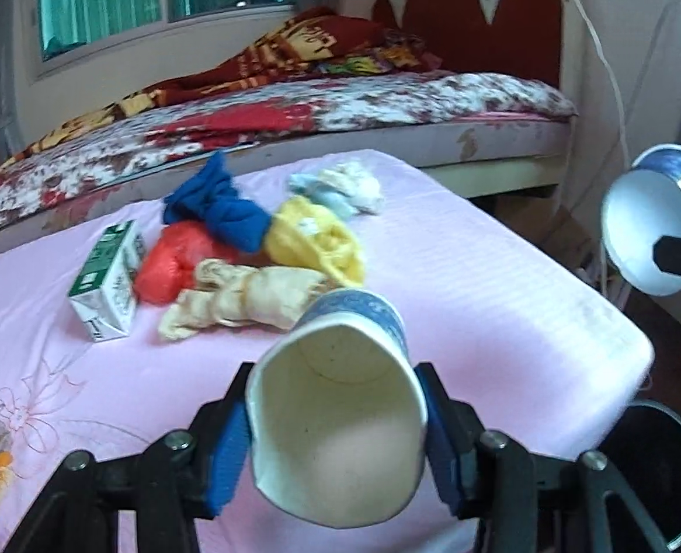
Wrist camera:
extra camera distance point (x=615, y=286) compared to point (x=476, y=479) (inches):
28.3
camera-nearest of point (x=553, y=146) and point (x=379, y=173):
point (x=379, y=173)
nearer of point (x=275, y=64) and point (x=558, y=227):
point (x=558, y=227)
